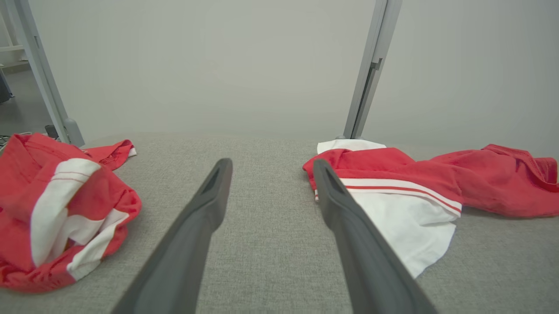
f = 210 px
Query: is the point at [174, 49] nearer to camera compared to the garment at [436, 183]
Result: No.
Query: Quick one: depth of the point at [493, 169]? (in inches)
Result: Around 10.9 in.
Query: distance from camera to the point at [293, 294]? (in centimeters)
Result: Around 17.4 cm.
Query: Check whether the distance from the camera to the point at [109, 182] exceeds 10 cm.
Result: Yes.
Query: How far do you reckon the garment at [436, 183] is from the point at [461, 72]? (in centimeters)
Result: Around 61.1 cm.
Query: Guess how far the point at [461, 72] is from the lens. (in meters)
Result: Around 0.627 m.
